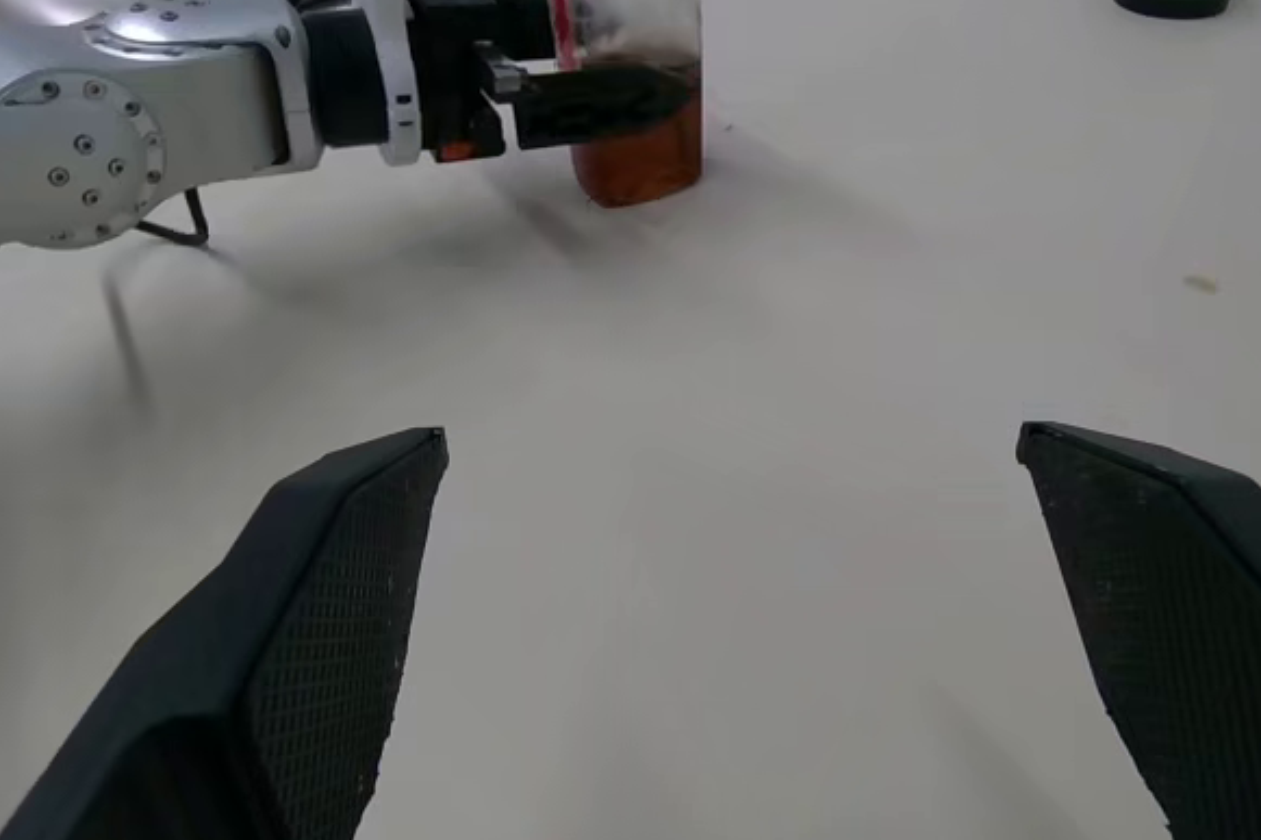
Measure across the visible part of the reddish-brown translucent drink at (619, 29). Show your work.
Actual span ~ 5.9 cm
Endpoints: (556, 30), (700, 28)
Span in the image = sqrt((700 - 556)**2 + (30 - 28)**2) = 144 px
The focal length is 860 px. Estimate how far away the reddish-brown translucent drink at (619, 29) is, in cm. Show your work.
Depth = focal length * actual span / span in the image = 860 * 5.9 / 144 = 35.2 cm
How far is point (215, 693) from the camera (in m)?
0.056
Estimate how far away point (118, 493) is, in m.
0.297
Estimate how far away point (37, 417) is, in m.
0.329
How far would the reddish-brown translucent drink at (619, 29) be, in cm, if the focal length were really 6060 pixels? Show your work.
Depth = focal length * actual span / span in the image = 6060 * 5.9 / 144 = 248.3 cm
